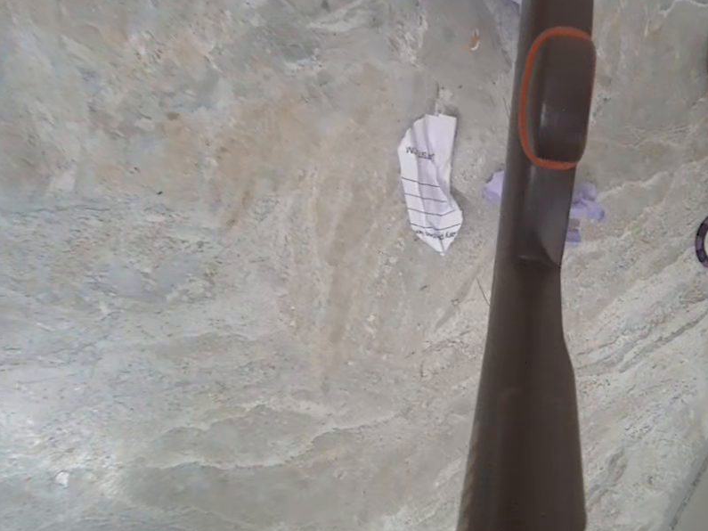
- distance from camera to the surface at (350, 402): 363 millimeters
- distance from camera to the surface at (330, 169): 340 millimeters
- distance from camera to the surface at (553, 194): 122 millimeters
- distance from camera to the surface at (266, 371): 349 millimeters
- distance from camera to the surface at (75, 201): 317 millimeters
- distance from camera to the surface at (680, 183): 397 millimeters
